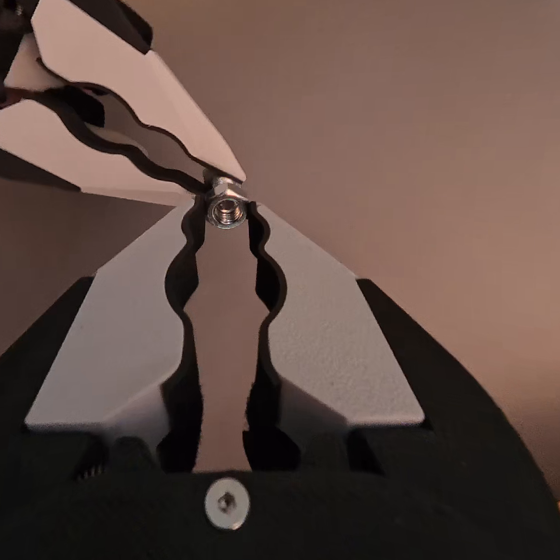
(1) Taking the surface at <39, 139> as the reference, how far behind it is the surface at <220, 32> in depth? Answer in centimeters. Round it. Digits only.
Solution: 11
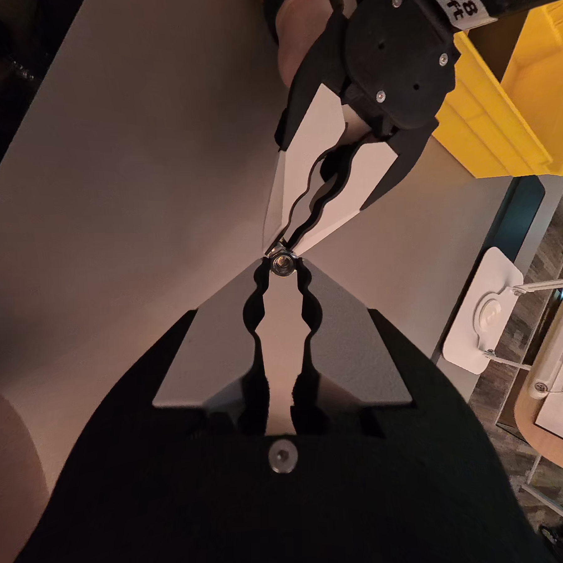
(2) Taking the nut located at <288, 270> as the reference, how far behind it is the surface at <549, 366> in depth? Answer in centimeters. Round it. Digits only.
Solution: 16
